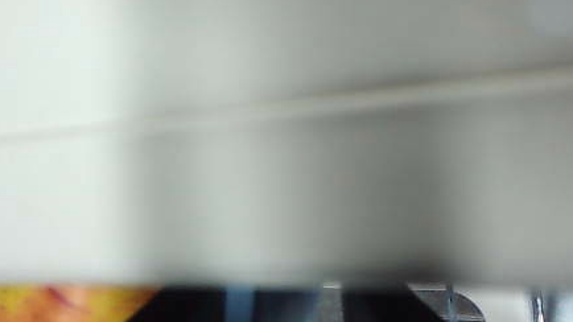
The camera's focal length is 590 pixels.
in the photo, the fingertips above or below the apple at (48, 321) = above
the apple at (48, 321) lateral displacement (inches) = 1.9 to the left
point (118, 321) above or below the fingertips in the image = below
